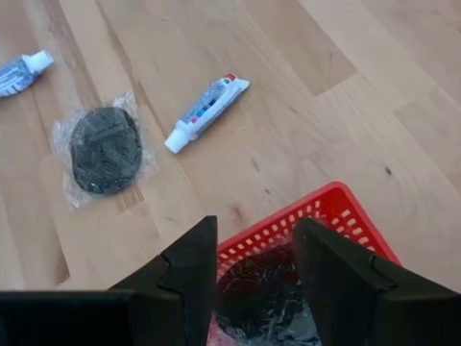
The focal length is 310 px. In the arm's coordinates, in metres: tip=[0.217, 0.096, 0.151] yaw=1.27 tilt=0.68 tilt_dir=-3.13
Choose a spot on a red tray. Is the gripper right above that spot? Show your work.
Red tray: pixel (328, 216)
Going straight down, the gripper lands at: (284, 252)
Gap right in the picture: about 0.035 m
Gap up in the picture: about 0.026 m
Picture right, in the arm's axes = (cos(yaw), sin(yaw)) = (cos(1.27), sin(1.27)) = (0.296, 0.955)
Picture up, in the arm's axes = (-sin(yaw), cos(yaw)) = (-0.955, 0.296)
Move = gap right * picture right + gap up * picture up = 0.035 * (0.296, 0.955) + 0.026 * (-0.955, 0.296) = (-0.014, 0.041) m
Target = tip + move = (0.217, 0.096) + (-0.014, 0.041) = (0.203, 0.137) m
Distance to move = sqrt((-0.014)^2 + 0.041^2) = 0.043 m
Lined up (within 0.02 m)? 0.043 >= 0.02, so no
